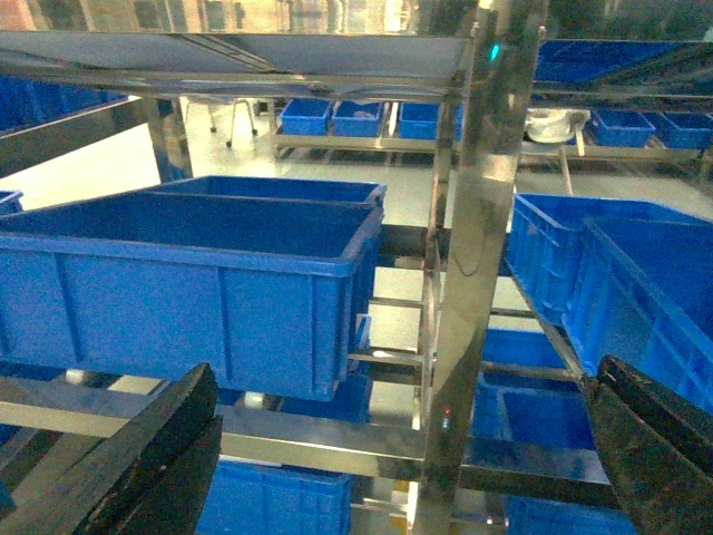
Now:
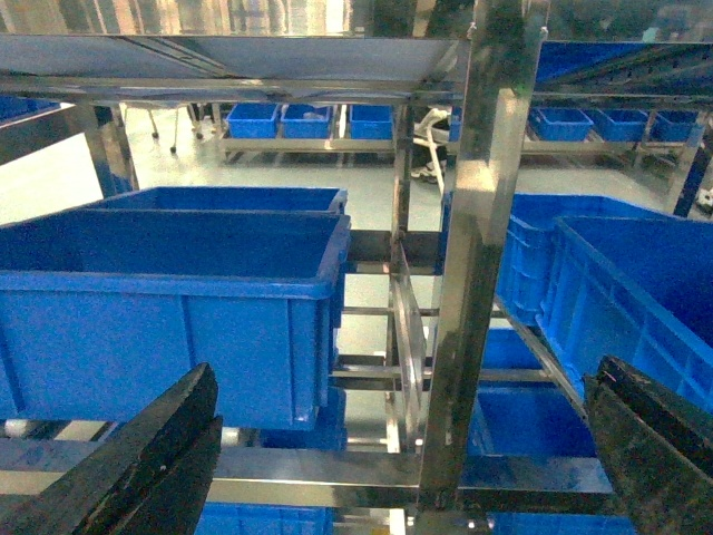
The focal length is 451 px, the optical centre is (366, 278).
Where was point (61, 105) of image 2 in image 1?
[129, 97]
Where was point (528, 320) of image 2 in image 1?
[555, 319]
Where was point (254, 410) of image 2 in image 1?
[278, 378]
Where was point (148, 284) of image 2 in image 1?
[191, 255]
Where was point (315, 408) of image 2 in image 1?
[335, 382]
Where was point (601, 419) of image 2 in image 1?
on the gripper
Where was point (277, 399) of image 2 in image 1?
[300, 369]
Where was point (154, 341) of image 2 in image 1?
[193, 308]
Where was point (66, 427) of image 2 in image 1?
[118, 380]
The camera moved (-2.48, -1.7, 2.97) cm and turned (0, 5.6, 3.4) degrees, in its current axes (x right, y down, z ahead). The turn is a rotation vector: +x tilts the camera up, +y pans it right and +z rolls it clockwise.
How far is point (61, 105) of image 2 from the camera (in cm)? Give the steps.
Same point in image 1: (129, 97)
Lens distortion: small
With the camera's turn undone = (129, 97) rotated by (0, -5.6, -3.4) degrees = (58, 103)
Parallax in x = 58 - 61 = -3 px, too small to triangulate
Depth ~ 92.8 cm
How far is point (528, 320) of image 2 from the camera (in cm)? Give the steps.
Same point in image 1: (555, 319)
Lens distortion: small
With the camera's turn undone = (555, 319) rotated by (0, -5.6, -3.4) degrees = (507, 308)
Parallax in x = 507 - 528 = -21 px
Pixels from centre = 507 - 366 = 141 px
Depth = (focal length * move right - pixels from centre * move ahead) / parallax = (451 * (-2.48) - 141 * 2.97) / (-21) = (-1118.48 - 418.77) / (-21) = -1537.25 / (-21) = 73.2 cm
